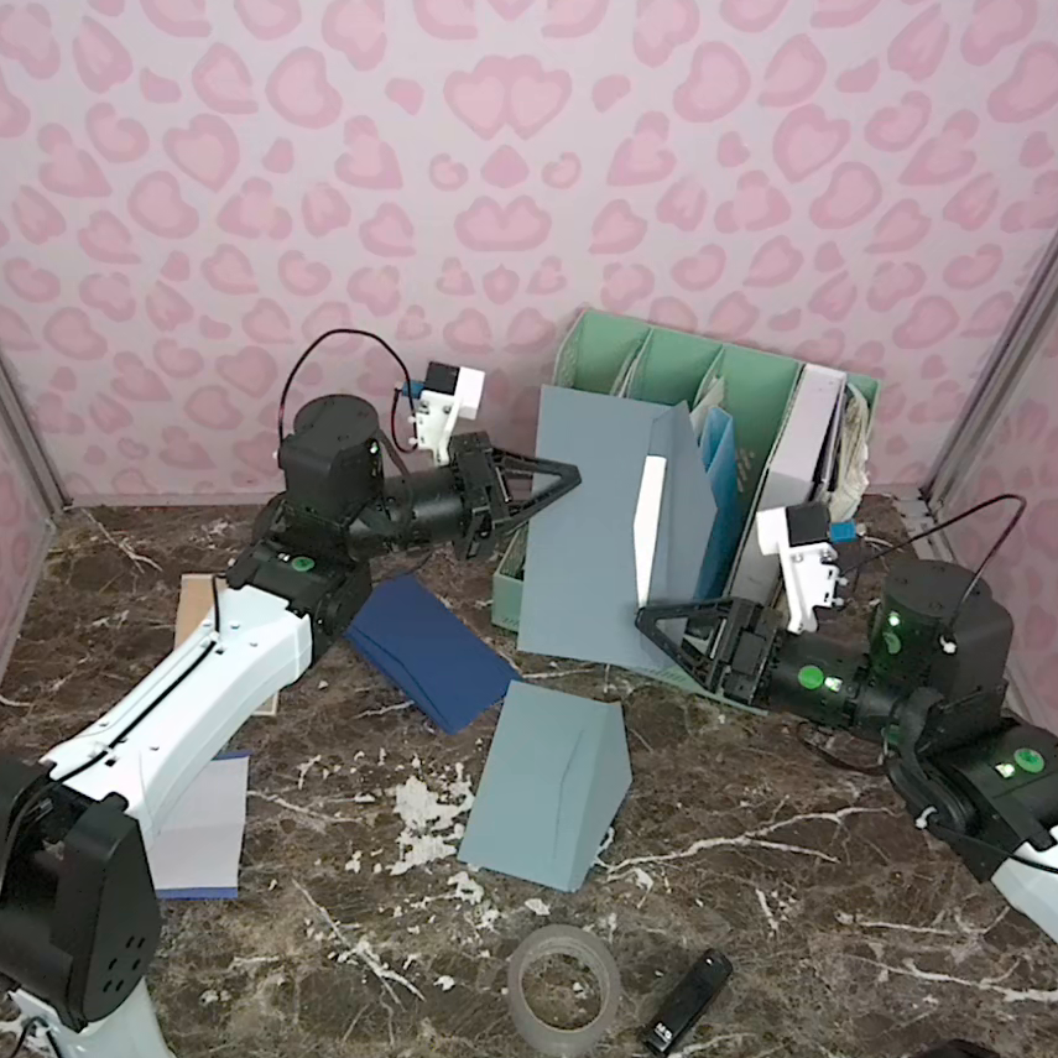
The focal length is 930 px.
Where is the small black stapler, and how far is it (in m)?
(684, 1009), 0.796 m
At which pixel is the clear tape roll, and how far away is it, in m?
(573, 938), 0.827 m
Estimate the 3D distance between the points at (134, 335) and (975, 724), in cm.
94.1
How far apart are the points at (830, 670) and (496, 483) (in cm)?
26.3
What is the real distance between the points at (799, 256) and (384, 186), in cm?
46.1
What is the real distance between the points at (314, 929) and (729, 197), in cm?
84.6
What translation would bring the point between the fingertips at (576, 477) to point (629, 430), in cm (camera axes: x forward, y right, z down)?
1.8, 4.5, -3.9
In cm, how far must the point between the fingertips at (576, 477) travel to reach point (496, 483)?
7.2
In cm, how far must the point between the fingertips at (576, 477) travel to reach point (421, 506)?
13.1
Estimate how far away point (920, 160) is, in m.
0.936
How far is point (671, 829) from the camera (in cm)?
93.7
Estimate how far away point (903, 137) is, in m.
0.922
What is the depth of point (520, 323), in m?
1.082
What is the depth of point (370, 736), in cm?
101.0
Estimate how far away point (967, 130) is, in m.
0.912
